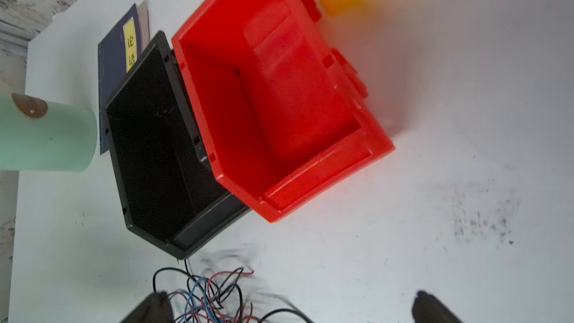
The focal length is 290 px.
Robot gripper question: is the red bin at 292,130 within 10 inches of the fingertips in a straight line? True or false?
true

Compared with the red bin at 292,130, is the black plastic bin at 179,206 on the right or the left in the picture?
left

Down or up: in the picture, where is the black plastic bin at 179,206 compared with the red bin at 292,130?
down

